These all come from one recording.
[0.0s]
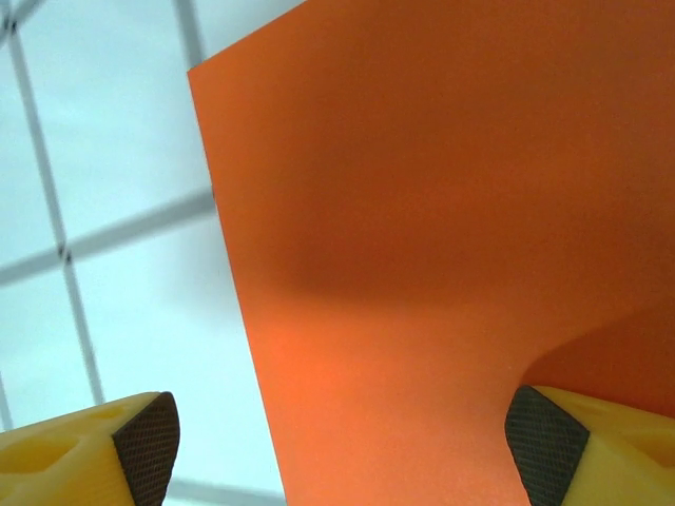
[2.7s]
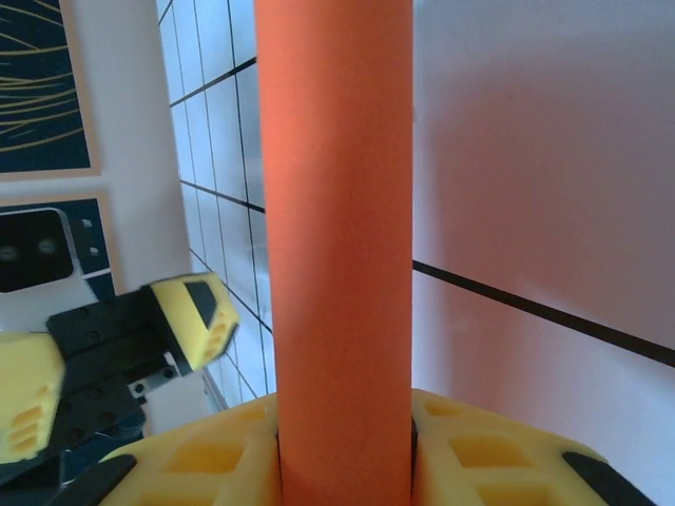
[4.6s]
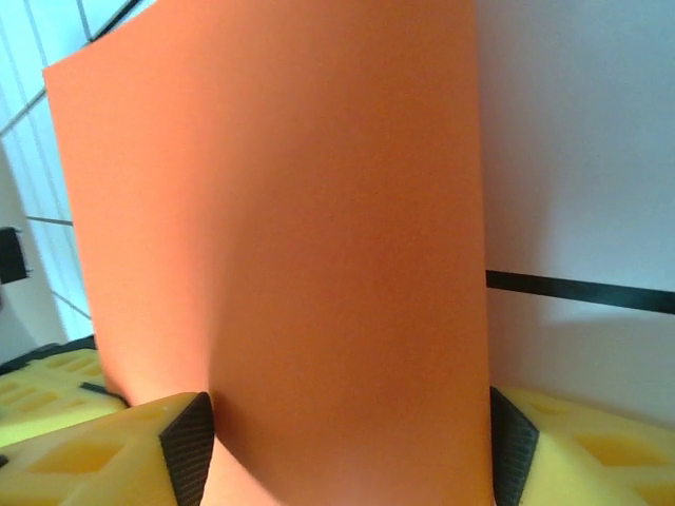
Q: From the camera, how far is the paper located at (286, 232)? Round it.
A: 8 centimetres
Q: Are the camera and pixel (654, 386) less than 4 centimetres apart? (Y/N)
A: N
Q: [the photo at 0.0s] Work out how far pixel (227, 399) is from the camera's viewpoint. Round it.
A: 14 centimetres
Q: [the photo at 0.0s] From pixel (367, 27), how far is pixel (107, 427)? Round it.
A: 10 centimetres
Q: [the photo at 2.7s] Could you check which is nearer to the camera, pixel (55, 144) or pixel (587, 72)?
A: pixel (587, 72)
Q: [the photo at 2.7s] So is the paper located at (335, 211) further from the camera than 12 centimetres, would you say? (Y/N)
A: N
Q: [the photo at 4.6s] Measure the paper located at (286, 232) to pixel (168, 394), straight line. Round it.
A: 6 centimetres
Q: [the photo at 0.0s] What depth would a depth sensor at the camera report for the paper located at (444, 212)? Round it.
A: 9 centimetres
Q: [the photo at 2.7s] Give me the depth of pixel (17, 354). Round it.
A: 15 centimetres
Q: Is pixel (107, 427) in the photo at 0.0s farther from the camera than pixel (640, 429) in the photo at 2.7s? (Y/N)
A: N
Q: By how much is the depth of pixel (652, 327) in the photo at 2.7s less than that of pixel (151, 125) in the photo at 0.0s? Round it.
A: 5 centimetres
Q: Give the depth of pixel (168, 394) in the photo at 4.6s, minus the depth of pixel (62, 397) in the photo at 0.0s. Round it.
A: -9 centimetres
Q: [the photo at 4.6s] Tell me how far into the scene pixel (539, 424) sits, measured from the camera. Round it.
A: 7 centimetres
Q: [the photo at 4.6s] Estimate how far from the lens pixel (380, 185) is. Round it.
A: 7 centimetres
